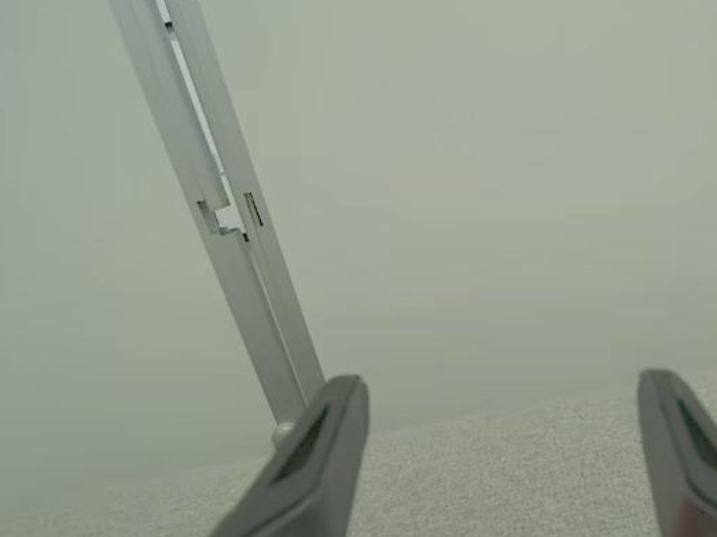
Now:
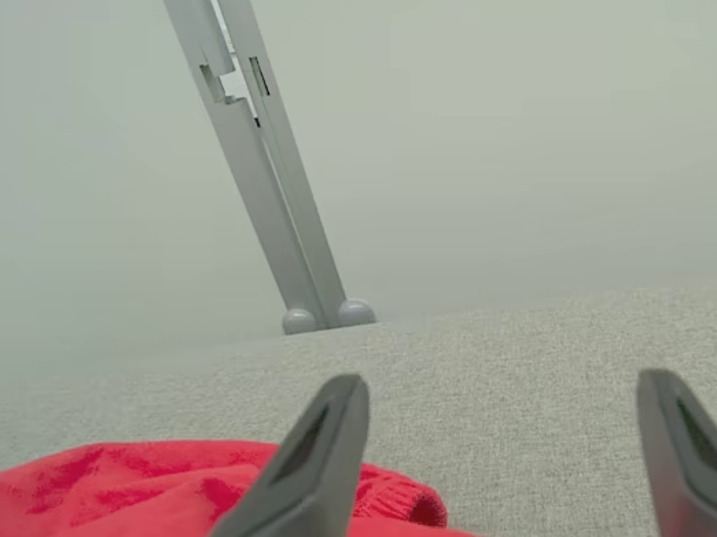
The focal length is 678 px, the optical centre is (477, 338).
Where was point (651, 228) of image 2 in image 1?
[622, 331]
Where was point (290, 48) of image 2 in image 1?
[283, 184]
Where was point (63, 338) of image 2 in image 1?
[52, 464]
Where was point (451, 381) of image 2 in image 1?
[456, 485]
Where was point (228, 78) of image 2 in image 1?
[223, 212]
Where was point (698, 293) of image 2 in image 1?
hidden
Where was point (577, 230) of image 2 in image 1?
[554, 335]
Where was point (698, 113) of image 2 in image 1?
[656, 226]
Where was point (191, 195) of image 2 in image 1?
[186, 319]
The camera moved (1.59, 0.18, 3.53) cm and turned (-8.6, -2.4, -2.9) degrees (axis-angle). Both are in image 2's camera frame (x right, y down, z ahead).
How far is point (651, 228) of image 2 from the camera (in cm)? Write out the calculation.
Match in image 1: (622, 331)
Lens distortion: small
With the camera's turn undone = (622, 331) rotated by (8.6, 2.4, 2.9) degrees = (657, 236)
Disparity in y = 236 − 228 = 8 px, too small to triangulate
Depth ≈ 68.5 cm
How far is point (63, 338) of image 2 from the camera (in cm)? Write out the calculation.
Match in image 1: (52, 464)
Lens distortion: small
With the camera's turn undone = (52, 464) rotated by (8.6, 2.4, 2.9) degrees = (93, 339)
Disparity in x = 93 − 63 = 30 px
Pixels from centre = 93 − 477 = -384 px
Depth = (focal length × move right − pixels from centre × move ahead) / disparity = (678 × 1.59 − (-384) × 3.53) / 30 = (1078.02 − (-1355.52)) / 30 = 2433.54 / 30 = 81.1 cm
